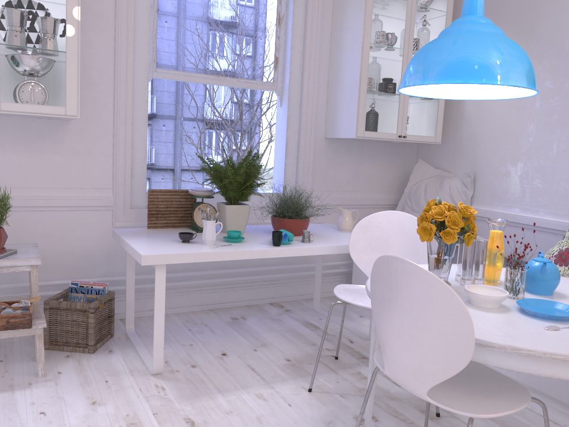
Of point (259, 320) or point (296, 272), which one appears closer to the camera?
point (259, 320)

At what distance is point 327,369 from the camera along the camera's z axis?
269cm

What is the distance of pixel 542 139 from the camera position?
11.0 feet

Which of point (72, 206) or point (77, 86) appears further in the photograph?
point (72, 206)

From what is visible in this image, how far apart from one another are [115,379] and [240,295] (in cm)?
139

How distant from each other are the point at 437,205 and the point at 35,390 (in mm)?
1930

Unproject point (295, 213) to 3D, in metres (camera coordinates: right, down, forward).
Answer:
(0.07, 0.00, 3.08)

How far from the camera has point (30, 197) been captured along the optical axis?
2992mm

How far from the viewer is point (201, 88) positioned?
6825 mm

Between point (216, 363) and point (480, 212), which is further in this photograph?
point (480, 212)

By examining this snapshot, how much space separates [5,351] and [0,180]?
0.95 metres

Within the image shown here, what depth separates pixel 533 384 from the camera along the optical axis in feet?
8.58

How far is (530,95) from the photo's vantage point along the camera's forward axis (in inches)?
85.1

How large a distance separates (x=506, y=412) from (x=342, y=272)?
2693 mm

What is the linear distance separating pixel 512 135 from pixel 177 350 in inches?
103

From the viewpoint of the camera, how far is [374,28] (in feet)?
11.6

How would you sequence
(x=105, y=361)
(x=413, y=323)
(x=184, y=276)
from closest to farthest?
(x=413, y=323)
(x=105, y=361)
(x=184, y=276)

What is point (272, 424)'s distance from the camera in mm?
2130

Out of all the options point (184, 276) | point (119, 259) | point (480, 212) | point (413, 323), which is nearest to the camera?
point (413, 323)

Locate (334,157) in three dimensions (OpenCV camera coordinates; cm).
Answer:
(39, -44, 398)

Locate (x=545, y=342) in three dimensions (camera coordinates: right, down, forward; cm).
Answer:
(74, 37, 146)

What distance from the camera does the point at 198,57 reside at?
3521 mm

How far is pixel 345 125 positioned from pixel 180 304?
1706 mm
